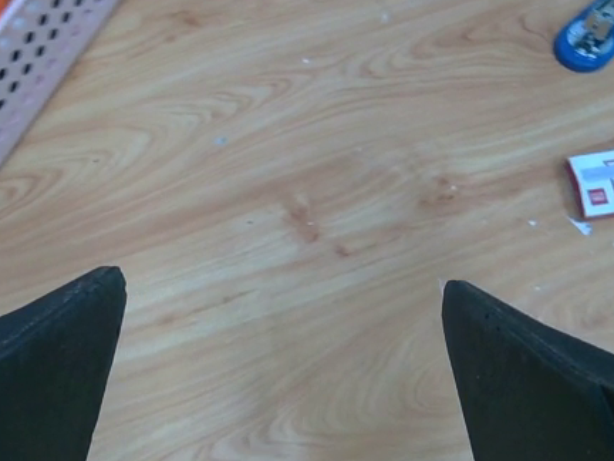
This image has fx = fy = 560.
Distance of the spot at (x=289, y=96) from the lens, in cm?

It's roughly 38.0 cm from the lens.

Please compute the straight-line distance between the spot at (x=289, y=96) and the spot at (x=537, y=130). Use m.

~0.164 m

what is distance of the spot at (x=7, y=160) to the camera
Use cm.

38.0 cm or so.

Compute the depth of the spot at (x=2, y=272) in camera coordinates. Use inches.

Close to 14.0 in.

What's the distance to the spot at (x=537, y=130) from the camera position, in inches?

That's 14.2 in.

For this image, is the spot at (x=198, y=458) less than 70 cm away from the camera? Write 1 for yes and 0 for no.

1

